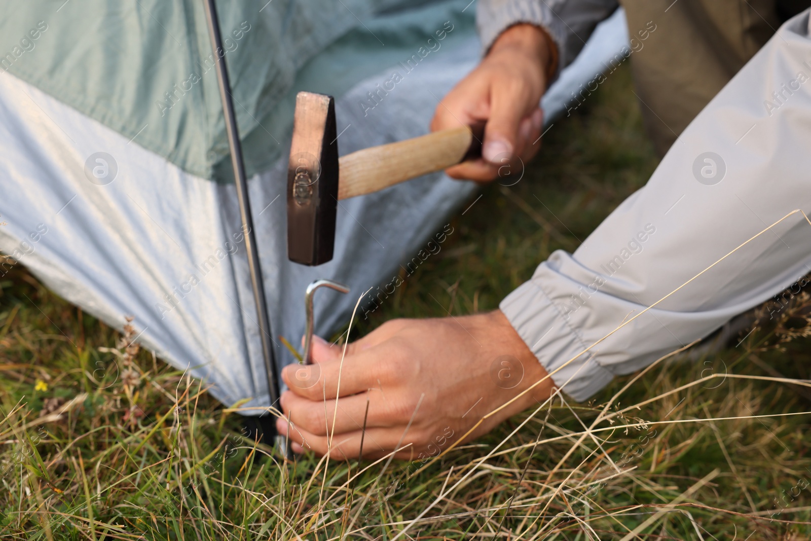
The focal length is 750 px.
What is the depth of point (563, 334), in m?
0.458
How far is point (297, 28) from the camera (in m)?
0.565
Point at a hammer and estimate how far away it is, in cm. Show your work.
Position in the image: (352, 173)
Edges: (287, 199), (482, 124)
Span in pixels = √((482 - 287)² + (199 - 124)²) = 209 px
Real span ≈ 13.2 cm
Distance from the camera = focal length · real span / span in pixels = 750 · 13.2 / 209 = 47.4 cm
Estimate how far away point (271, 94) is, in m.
0.525
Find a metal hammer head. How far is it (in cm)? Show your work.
Position in the image: (313, 181)
Edges: (310, 263), (316, 95)
Span in pixels = √((316 - 310)² + (263 - 95)²) = 168 px
Real span ≈ 10.4 cm
Distance from the camera = focal length · real span / span in pixels = 750 · 10.4 / 168 = 46.4 cm
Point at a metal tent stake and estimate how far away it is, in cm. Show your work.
Position in the image: (310, 313)
Edges: (302, 362), (324, 279)
Span in pixels = √((324 - 302)² + (362 - 279)²) = 86 px
Real span ≈ 5.4 cm
Distance from the camera = focal length · real span / span in pixels = 750 · 5.4 / 86 = 47.1 cm
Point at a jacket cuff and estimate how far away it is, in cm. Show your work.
Position in the image: (554, 341)
Edges: (513, 291), (594, 392)
Span in pixels = √((594 - 513)² + (392 - 291)²) = 129 px
Real span ≈ 7.9 cm
Distance from the camera = focal length · real span / span in pixels = 750 · 7.9 / 129 = 45.9 cm
